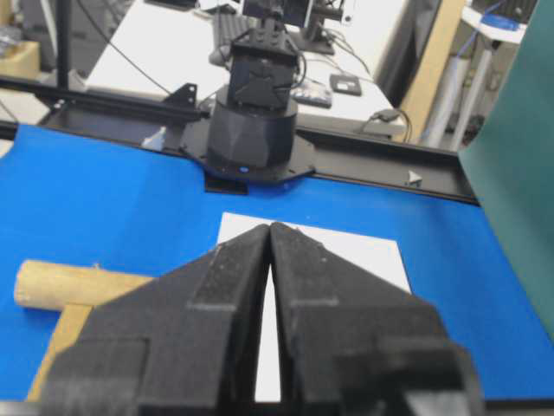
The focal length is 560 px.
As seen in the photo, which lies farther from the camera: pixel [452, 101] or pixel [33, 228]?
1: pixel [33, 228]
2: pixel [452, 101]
2
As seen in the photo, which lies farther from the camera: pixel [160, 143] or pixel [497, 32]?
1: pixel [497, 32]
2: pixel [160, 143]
1
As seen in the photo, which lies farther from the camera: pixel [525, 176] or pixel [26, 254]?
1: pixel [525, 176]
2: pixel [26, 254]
1
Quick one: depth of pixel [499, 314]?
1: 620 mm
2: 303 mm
1
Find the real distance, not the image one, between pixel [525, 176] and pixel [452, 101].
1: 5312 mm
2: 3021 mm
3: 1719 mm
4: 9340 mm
3
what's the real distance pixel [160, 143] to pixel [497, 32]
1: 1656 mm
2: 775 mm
1
